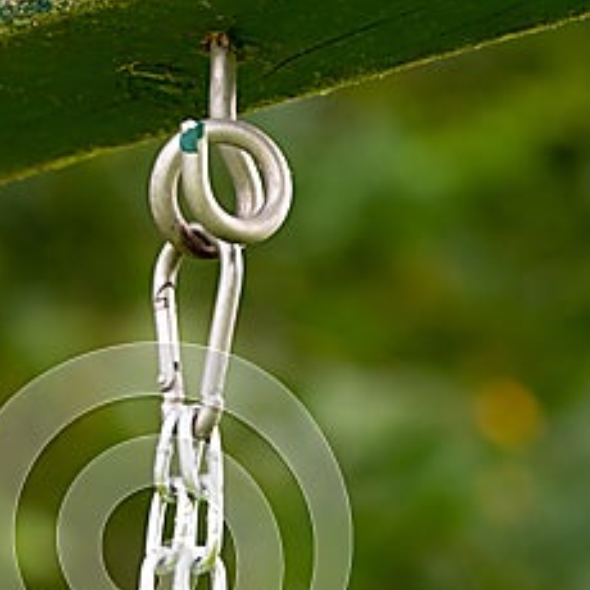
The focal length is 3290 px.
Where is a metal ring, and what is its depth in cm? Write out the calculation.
Position in the image: (198, 188)
Edges: (152, 185), (291, 183)
Size in pixels = sqrt((291 - 152)**2 + (185 - 183)**2) = 139 px
Actual size ~ 4.8 cm
Distance from the camera = focal length * actual size / size in pixels = 3290 * 4.8 / 139 = 113.6 cm
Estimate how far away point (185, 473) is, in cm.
112.1
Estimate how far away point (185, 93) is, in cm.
120.6
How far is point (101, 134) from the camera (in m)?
1.23
